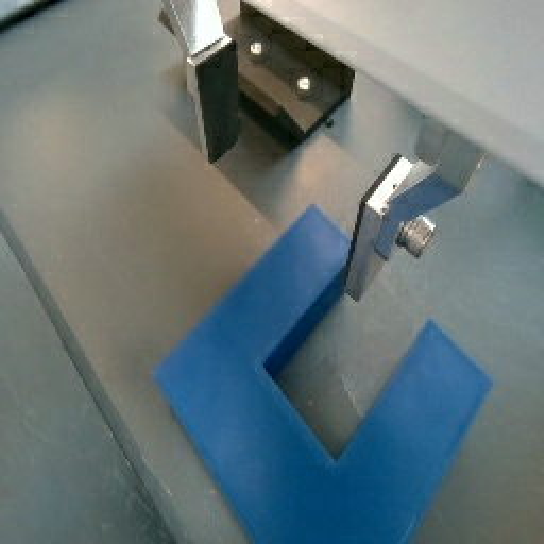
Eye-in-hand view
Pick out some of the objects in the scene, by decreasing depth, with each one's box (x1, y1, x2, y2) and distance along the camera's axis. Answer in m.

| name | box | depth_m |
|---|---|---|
| black metal bracket | [225, 2, 355, 144] | 0.251 |
| blue U-shaped block | [155, 208, 491, 544] | 0.121 |

